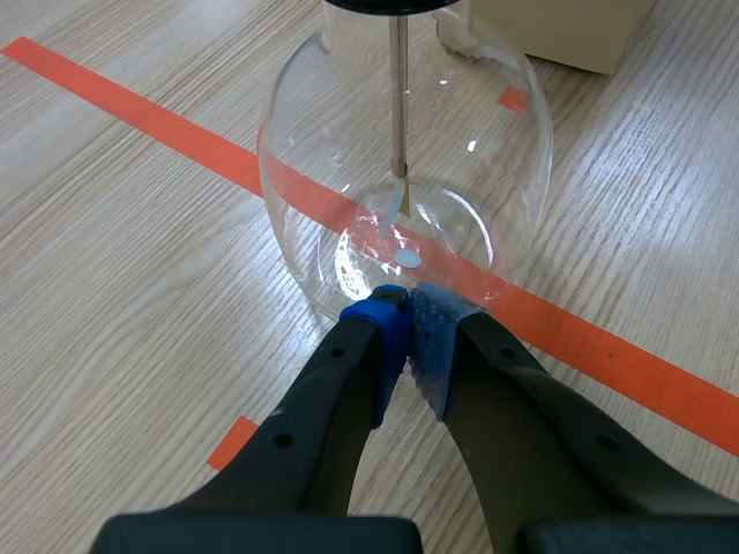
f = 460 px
Is the surface at column 36, row 72 set back farther from the camera than the surface at column 178, row 439?
(A) Yes (B) No
Answer:
(A)
need distance the surface at column 255, row 136 to the surface at column 36, row 72
(A) 17.4cm (B) 9.5cm
Answer:
(A)
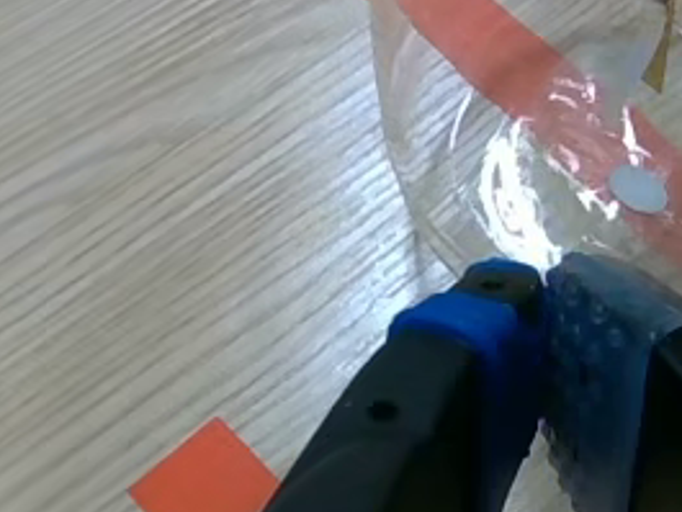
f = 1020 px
Is the surface at column 356, row 443 set back farther from the camera than the surface at column 109, row 484?
(A) No (B) Yes
Answer:
(A)
need distance the surface at column 284, row 11 to the surface at column 109, row 484
(A) 7.8cm (B) 16.9cm (C) 11.5cm (D) 24.9cm
Answer:
(C)
